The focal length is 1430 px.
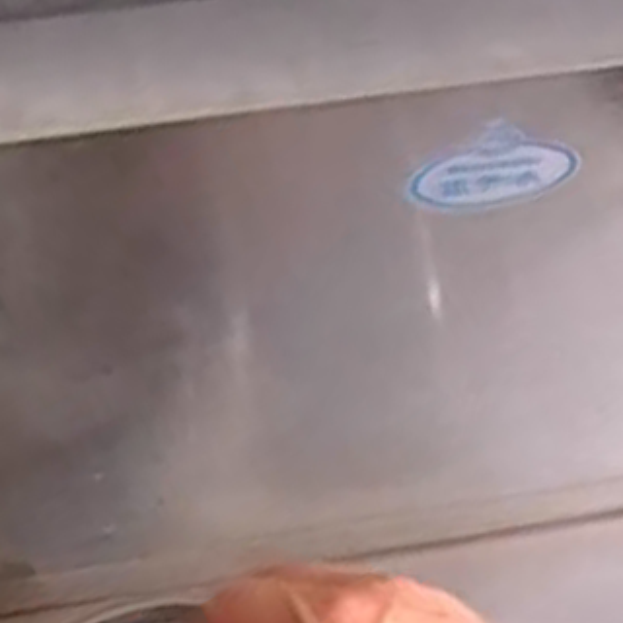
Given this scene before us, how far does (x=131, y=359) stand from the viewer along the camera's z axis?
19.90 inches

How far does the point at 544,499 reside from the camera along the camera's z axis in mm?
651

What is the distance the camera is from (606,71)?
0.461m

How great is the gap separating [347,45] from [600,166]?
9.5 centimetres

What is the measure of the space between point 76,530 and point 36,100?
206 millimetres

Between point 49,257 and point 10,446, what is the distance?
0.089 metres

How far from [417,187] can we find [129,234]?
96 millimetres

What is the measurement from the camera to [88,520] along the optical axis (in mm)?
574

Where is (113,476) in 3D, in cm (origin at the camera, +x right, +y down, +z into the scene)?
(-7.7, 6.4, 55.1)

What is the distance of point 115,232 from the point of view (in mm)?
469

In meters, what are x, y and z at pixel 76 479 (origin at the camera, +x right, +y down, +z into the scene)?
(-0.090, 0.065, 0.548)

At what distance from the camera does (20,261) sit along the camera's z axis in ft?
1.535

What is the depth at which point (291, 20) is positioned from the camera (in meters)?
0.493

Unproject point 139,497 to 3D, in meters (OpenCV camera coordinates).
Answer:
(-0.069, 0.074, 0.569)

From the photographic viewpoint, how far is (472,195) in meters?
0.482

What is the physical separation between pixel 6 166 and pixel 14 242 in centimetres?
3.3

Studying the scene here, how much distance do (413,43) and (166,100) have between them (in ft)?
0.293

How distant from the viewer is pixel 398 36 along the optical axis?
1.596 feet
